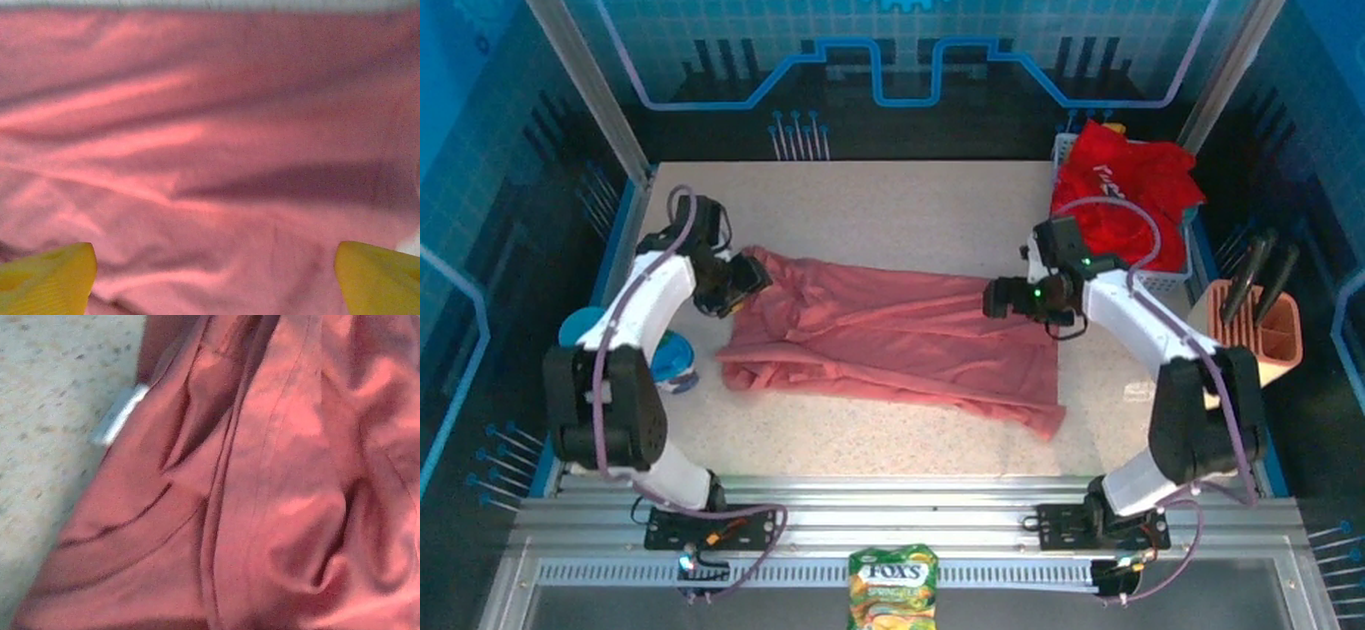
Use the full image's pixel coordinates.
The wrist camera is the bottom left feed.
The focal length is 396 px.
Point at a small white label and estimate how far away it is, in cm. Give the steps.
Position in the image: (120, 415)
Endpoints: (97, 444), (140, 383)
Span in the image = sqrt((140 - 97)^2 + (444 - 383)^2) = 75 px
True span ≈ 2.9 cm
Distance = focal length * true span / span in the image = 396 * 2.9 / 75 = 15.3 cm
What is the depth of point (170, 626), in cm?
18.7
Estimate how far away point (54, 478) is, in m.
0.166
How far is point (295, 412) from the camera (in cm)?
17.7
